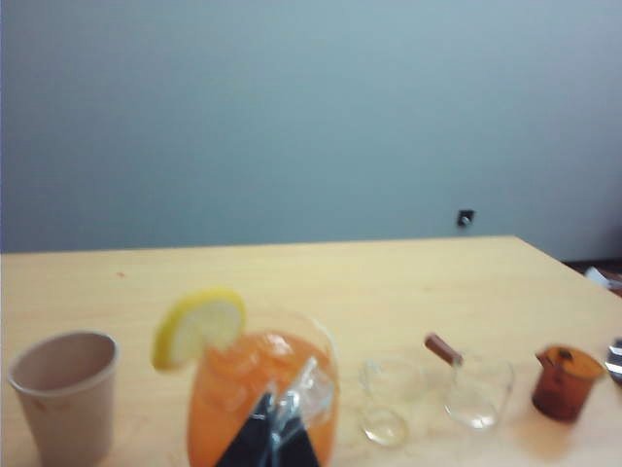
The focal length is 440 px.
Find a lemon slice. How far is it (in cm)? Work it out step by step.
Location: (208, 316)
Endpoints: (154, 343), (243, 305)
Apparent size = √((243 − 154)² + (343 − 305)²) = 97 px
Physical size ≈ 4.4 cm
Depth = focal length × physical size / apparent size = 440 × 4.4 / 97 = 20.0 cm
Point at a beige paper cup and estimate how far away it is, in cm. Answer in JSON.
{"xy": [61, 378], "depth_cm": 37.3}
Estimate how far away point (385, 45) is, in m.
1.753
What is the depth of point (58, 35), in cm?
132.3
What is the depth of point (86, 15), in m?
1.327
